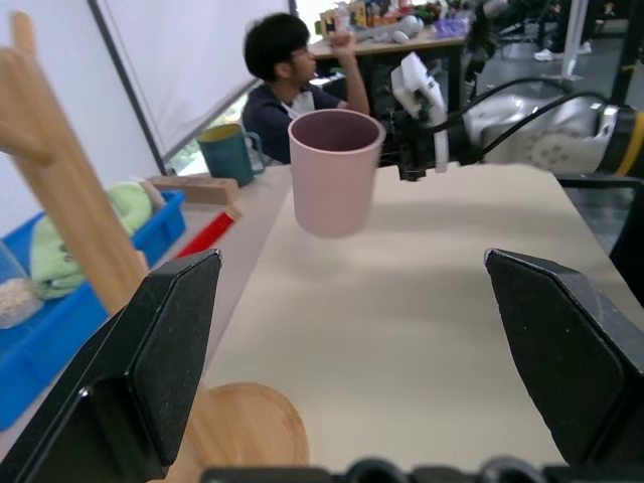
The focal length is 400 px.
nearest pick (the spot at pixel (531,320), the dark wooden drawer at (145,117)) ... no dark wooden drawer in view
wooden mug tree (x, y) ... (59,200)
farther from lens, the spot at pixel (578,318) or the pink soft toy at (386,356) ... not in the image
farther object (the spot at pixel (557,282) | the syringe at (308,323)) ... no syringe visible
